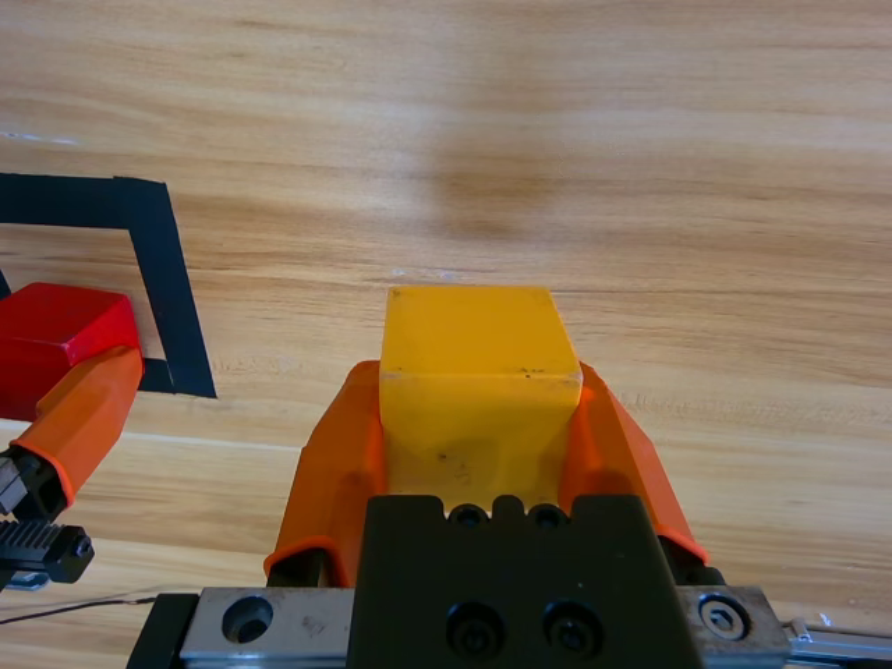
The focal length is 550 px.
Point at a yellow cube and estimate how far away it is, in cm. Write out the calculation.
Position in the image: (481, 377)
Endpoints: (381, 397), (579, 397)
Size in pixels = 579 - 381 = 198 px
True size ≈ 4.1 cm
Depth = focal length × true size / size in pixels = 550 × 4.1 / 198 = 11.4 cm
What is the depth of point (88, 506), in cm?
31.0
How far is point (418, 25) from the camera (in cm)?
16.5
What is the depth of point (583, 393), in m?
0.120
